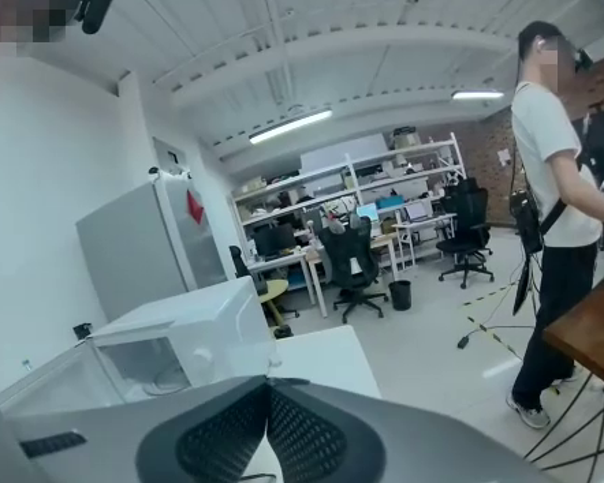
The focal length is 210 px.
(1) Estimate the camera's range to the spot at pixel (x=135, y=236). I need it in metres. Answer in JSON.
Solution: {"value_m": 0.71}
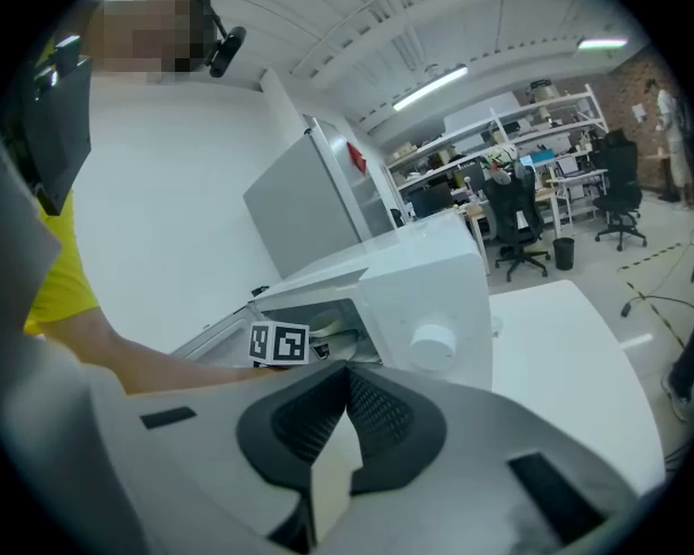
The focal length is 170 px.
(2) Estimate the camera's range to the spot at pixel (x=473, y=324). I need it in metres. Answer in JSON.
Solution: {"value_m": 0.12}
